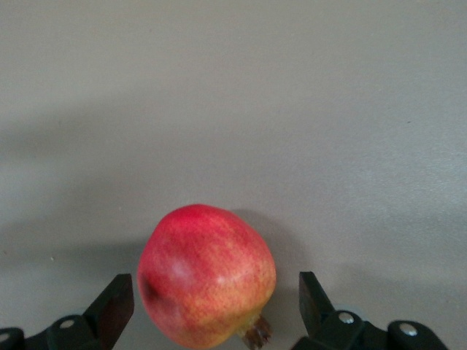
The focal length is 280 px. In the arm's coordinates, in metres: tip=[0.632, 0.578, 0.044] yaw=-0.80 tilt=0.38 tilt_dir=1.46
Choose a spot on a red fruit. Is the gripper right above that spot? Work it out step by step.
Red fruit: at (207, 275)
Where the gripper would land: (216, 278)
Offset right in the picture ≈ 0.006 m, ignoring height (the point only appears left of the landing spot because of the viewpoint)
Offset up in the picture ≈ 0.007 m
Picture right, in the arm's axes = (cos(yaw), sin(yaw)) = (cos(-0.80), sin(-0.80)) = (0.697, -0.717)
Picture up, in the arm's axes = (-sin(yaw), cos(yaw)) = (0.717, 0.697)
Move = offset right × picture right + offset up × picture up = 0.006 × (0.697, -0.717) + 0.007 × (0.717, 0.697) = (0.009, 0.001) m
New position = tip + move = (0.632, 0.578) + (0.009, 0.001) = (0.641, 0.579) m
Length of the move = √(0.009² + 0.001²) = 0.009 m
Lined up (within 0.02 m)? 0.009 < 0.02, so yes
